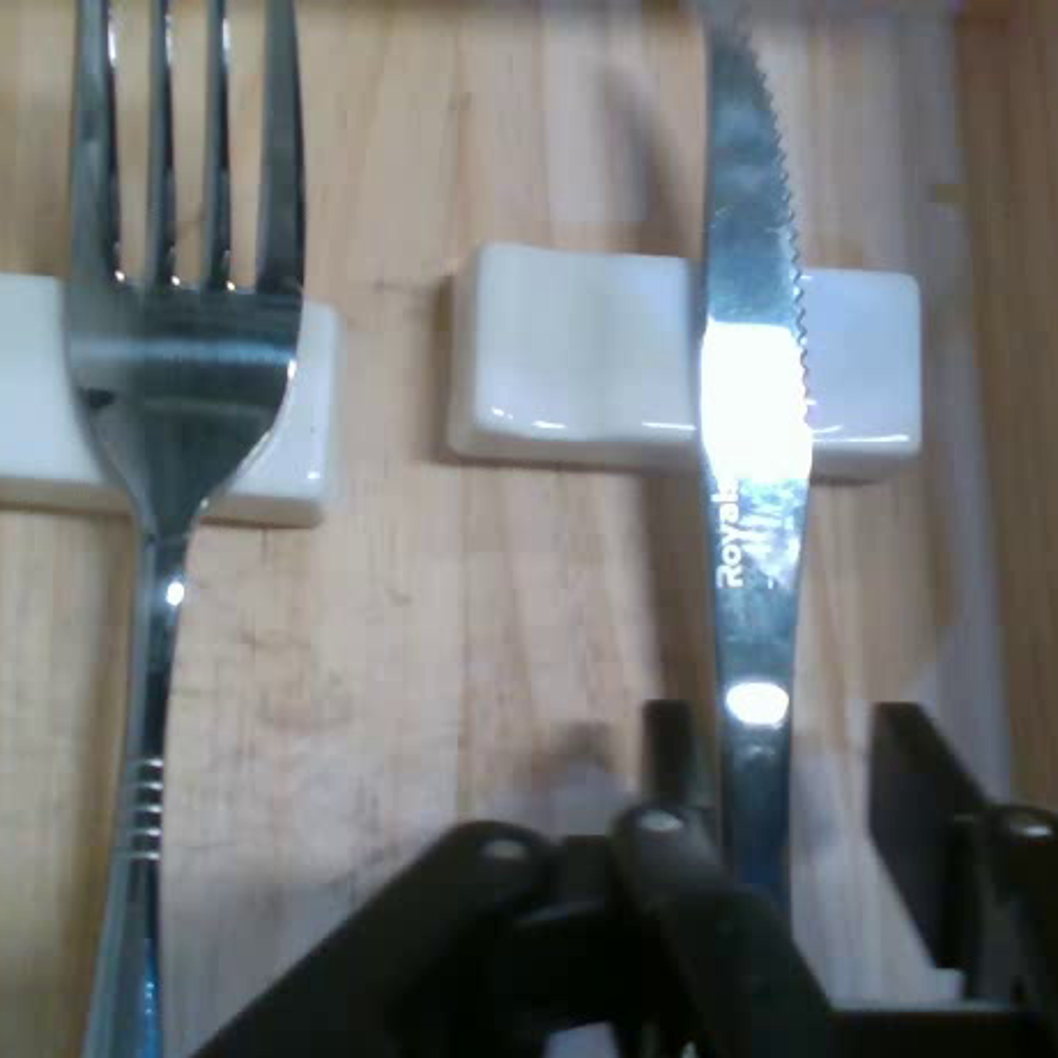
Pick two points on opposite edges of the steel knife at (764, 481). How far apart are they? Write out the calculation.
Physical size ≈ 1.6 cm
Endpoints: (705, 484), (809, 479)
Size in the image = sqrt((809 - 705)^2 + (484 - 479)^2) = 104 px
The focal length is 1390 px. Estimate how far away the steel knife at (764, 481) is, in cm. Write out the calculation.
Depth = focal length * physical size / size in the image = 1390 * 1.6 / 104 = 21.4 cm
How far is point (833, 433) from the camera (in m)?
0.219
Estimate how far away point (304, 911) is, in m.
0.210
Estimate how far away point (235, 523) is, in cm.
21.7
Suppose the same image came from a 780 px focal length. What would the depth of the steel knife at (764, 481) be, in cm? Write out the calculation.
Depth = focal length * physical size / size in the image = 780 * 1.6 / 104 = 12.0 cm
